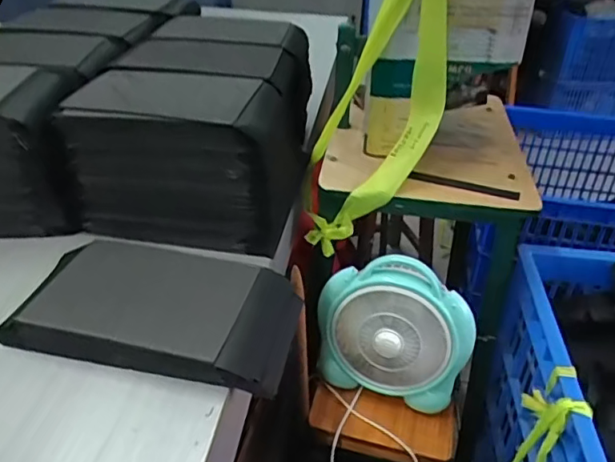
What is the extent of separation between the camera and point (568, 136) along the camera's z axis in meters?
1.943

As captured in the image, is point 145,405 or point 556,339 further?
point 556,339

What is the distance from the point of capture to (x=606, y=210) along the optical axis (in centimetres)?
130.7

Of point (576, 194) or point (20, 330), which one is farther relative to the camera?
point (576, 194)

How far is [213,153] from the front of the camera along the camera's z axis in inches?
25.32

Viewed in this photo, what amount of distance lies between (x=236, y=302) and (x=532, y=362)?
1.900 ft

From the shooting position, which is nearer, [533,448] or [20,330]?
[20,330]

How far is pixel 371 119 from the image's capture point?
87.6 cm

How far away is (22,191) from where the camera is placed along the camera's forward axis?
68.8cm

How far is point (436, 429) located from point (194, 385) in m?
0.469

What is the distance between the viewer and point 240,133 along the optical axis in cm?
62.1

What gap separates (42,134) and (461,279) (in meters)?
1.204

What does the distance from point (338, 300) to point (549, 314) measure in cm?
32.3

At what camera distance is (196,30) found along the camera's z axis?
101.2 centimetres

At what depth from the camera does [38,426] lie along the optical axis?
1.621 ft

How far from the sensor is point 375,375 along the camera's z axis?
877 millimetres

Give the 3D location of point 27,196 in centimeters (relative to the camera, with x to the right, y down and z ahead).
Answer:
(-35.4, -4.4, 69.1)

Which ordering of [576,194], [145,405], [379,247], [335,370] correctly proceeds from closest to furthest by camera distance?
1. [145,405]
2. [335,370]
3. [379,247]
4. [576,194]

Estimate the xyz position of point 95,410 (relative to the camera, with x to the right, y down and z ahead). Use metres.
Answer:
(-0.198, 0.168, 0.509)

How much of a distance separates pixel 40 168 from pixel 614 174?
6.072 ft

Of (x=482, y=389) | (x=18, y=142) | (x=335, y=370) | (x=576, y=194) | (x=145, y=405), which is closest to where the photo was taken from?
(x=145, y=405)

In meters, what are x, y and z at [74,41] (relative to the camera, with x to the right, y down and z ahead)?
(-0.362, -0.296, 0.853)

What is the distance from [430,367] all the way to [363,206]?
0.886ft
